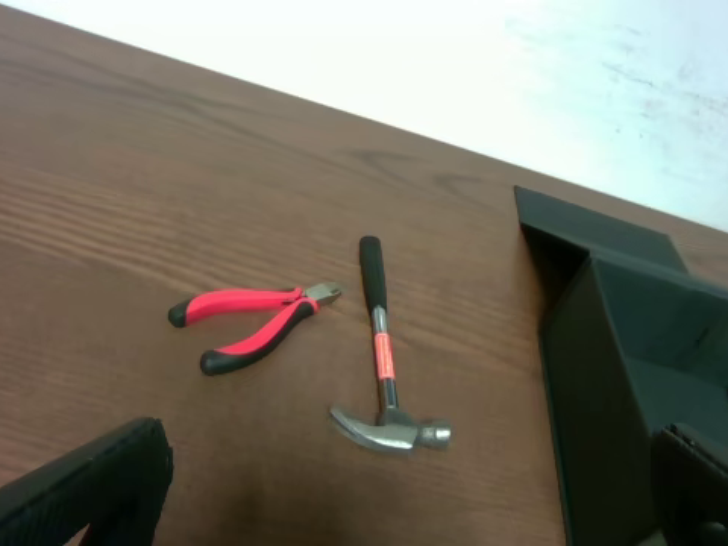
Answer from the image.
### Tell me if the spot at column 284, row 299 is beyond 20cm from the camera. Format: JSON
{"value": true}

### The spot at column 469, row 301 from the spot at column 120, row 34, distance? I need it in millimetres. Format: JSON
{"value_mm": 500}

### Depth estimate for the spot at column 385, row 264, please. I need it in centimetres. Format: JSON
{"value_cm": 39.0}

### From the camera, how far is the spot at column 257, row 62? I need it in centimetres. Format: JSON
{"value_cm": 57.4}

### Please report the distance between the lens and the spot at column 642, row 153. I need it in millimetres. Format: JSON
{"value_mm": 563}

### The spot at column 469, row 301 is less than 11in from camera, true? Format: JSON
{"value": false}

